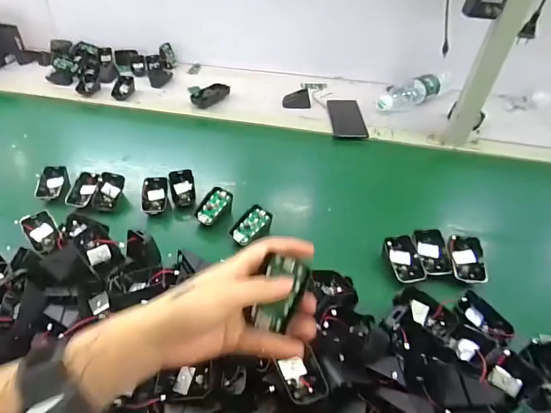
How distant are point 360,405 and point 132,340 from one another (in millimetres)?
250

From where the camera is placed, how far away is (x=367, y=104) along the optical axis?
93.9cm

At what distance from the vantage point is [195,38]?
3.415ft

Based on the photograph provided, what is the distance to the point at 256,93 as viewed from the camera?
956mm

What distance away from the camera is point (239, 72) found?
105.6 centimetres

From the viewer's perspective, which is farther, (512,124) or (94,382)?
(512,124)

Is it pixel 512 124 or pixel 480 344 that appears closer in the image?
pixel 480 344

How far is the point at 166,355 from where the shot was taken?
0.29 m

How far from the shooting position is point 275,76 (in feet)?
3.45

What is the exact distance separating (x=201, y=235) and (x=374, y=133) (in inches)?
18.01

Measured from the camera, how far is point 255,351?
0.31m

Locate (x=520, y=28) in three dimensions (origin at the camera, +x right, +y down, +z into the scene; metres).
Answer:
(0.404, -0.298, 0.645)

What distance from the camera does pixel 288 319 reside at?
0.31m

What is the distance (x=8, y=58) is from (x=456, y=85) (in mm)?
1278

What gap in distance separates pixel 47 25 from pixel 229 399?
1.23 meters

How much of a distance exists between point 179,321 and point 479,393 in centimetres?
32.0

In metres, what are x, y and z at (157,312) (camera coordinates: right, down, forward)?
(-0.090, 0.080, 0.268)

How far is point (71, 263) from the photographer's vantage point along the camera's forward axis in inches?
18.35

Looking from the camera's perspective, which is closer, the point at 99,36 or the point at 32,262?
the point at 32,262

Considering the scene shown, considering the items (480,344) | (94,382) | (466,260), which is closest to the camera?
(94,382)

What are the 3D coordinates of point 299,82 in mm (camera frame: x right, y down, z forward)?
(63, -349, 1028)

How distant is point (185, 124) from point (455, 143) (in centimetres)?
68.4

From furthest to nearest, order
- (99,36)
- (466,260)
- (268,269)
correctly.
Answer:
(99,36)
(466,260)
(268,269)
